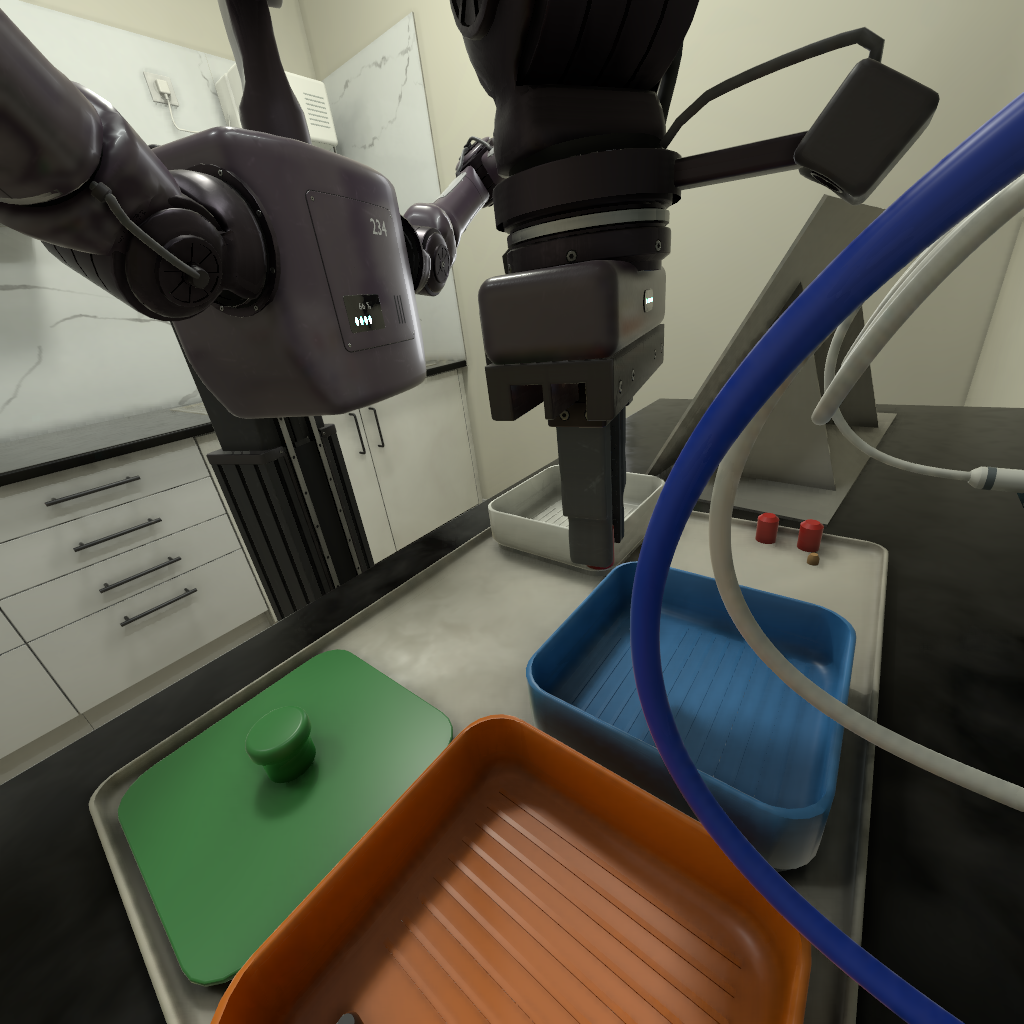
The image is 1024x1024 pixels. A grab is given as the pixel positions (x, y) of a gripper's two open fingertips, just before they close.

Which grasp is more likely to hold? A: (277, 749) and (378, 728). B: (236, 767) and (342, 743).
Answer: B

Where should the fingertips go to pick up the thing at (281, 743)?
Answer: [[235, 790], [336, 723]]

